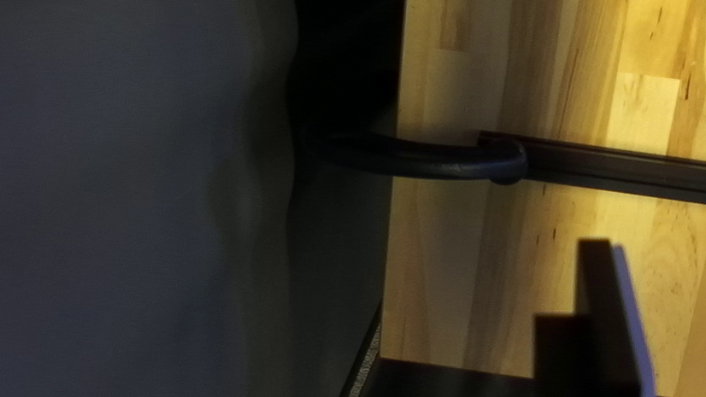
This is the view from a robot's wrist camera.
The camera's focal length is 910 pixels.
Depth difference? the spot at pixel (557,117) vs. the spot at pixel (39,354). (in cm) Round it. Answer: approx. 10 cm
Find the real distance, not the image one, between the spot at pixel (557,117) and the spot at pixel (110,189). (in cm) Round it. Answer: approx. 24 cm
Which of these is closer to the viewer: the spot at pixel (541,86) or the spot at pixel (57,27)? Answer: the spot at pixel (57,27)
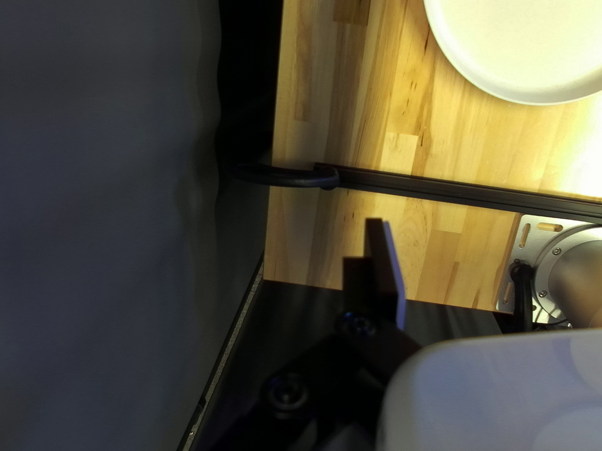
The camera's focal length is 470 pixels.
Depth difference? the spot at pixel (174,112) vs. the spot at pixel (1,241). (in cm) Round it. Answer: approx. 19 cm
Find the real distance, not the image one, between the spot at pixel (107,371) and the spot at pixel (162,371). (in cm) Round it. Answer: approx. 13 cm
Which of these is closer to the viewer: the spot at pixel (162,371) or the spot at pixel (107,371)? Answer: the spot at pixel (107,371)
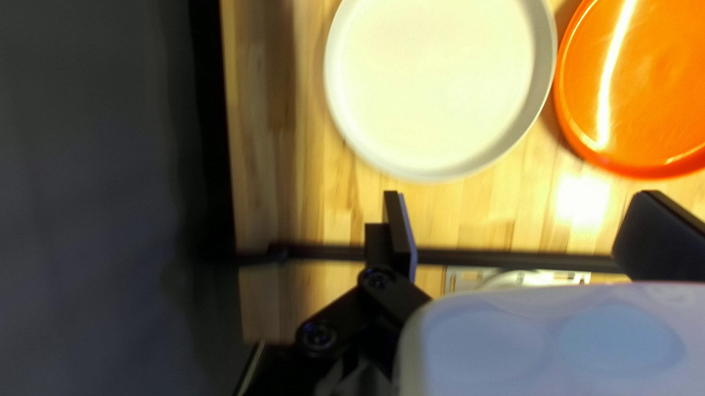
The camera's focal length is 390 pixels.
Depth difference? the spot at pixel (202,72) vs. the spot at pixel (4,220). (in cm) Round it. Answer: approx. 25 cm
Find the real distance, not the image one, between the spot at pixel (4,220) and the spot at pixel (280,213). (in cm) Round it. Answer: approx. 27 cm
Which of these is closer to the viewer: the spot at pixel (6,278) or the spot at pixel (280,213)? Answer: the spot at pixel (6,278)
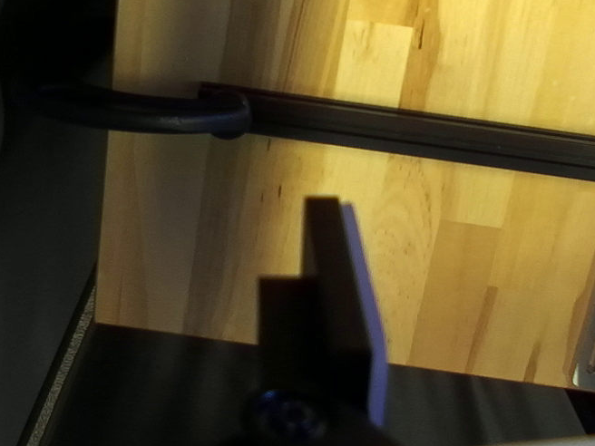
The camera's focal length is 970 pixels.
Find the real distance, not the image one, between the spot at pixel (315,334) and the spot at pixel (188,53). (in cm) Round it. Answer: approx. 41 cm
Which of these is closer to the viewer: the spot at pixel (22,189) or the spot at pixel (274,304)? Answer: the spot at pixel (274,304)
